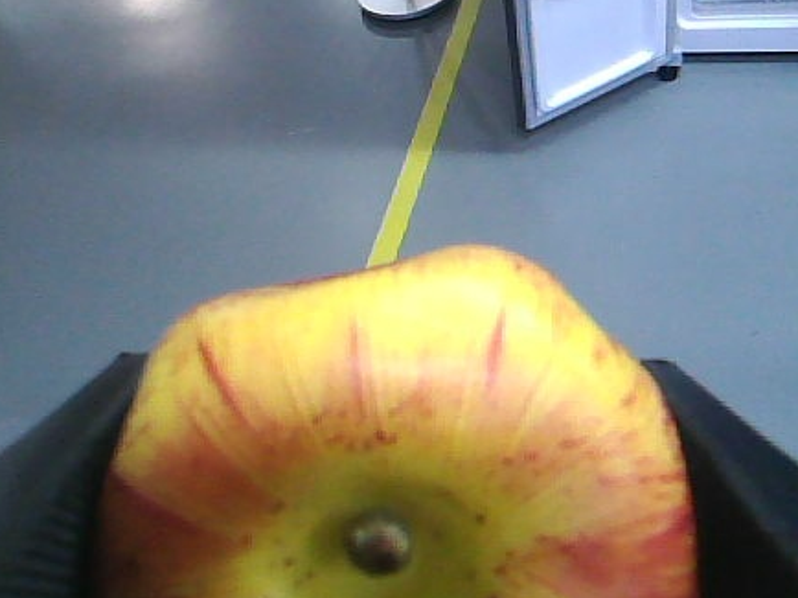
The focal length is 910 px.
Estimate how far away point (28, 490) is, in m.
0.085
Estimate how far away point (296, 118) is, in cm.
216.5
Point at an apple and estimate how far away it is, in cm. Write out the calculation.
Position in the image: (396, 464)
Endpoints: (114, 456), (681, 456)
Size in pixels = 681 - 114 = 567 px
Real size ≈ 5.9 cm
Depth = focal length · real size / size in pixels = 910 · 5.9 / 567 = 9.5 cm
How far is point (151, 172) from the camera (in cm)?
211.2
